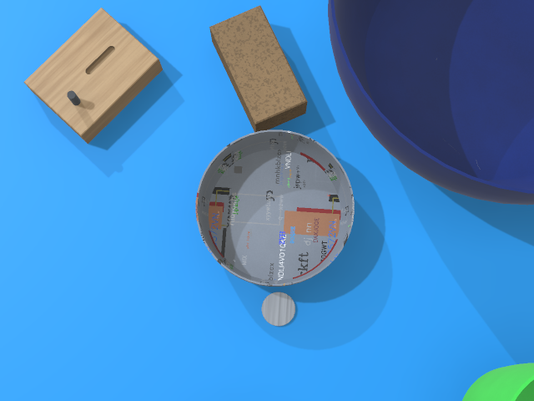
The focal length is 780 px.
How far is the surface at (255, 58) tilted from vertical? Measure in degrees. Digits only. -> 90
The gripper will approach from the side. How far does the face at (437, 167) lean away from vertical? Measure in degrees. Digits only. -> 0
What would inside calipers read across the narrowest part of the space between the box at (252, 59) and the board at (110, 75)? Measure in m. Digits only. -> 0.035
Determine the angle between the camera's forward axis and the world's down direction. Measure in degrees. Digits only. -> 11
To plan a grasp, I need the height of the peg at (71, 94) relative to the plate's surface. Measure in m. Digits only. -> 0.012
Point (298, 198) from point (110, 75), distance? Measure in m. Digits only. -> 0.134
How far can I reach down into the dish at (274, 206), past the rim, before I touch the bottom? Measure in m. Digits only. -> 0.024
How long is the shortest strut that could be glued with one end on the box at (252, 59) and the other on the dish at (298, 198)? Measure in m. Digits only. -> 0.005
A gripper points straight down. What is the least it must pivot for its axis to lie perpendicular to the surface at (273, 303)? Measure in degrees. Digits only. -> 0
